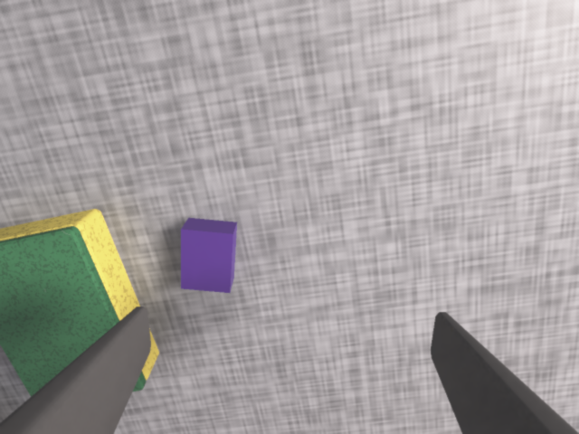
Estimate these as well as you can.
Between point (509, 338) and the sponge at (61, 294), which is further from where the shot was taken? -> point (509, 338)
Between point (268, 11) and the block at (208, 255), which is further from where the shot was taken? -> the block at (208, 255)
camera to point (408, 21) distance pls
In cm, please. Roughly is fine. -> 17 centimetres
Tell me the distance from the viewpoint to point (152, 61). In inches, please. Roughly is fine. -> 7 inches
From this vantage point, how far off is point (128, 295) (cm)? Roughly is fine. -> 21 centimetres
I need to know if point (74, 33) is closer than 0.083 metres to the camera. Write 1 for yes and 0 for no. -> 0
